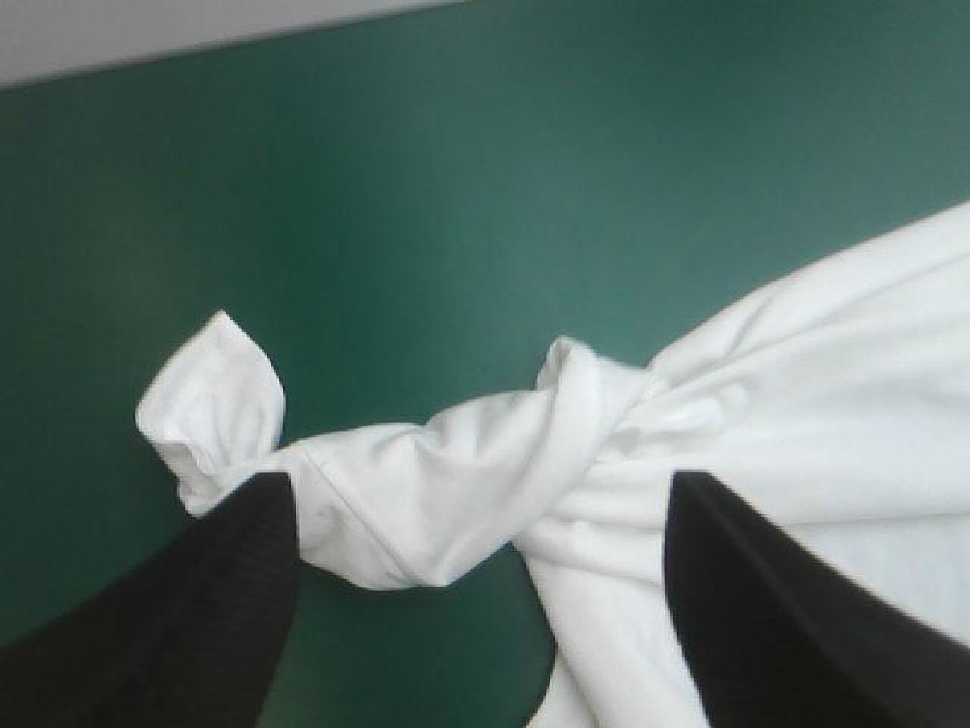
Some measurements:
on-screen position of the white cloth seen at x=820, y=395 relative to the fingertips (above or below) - above
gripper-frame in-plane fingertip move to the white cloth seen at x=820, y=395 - 14.4 cm right, then 6.7 cm down
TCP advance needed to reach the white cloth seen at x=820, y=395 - 18.4 cm
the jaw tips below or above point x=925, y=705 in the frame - above
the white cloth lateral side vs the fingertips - right
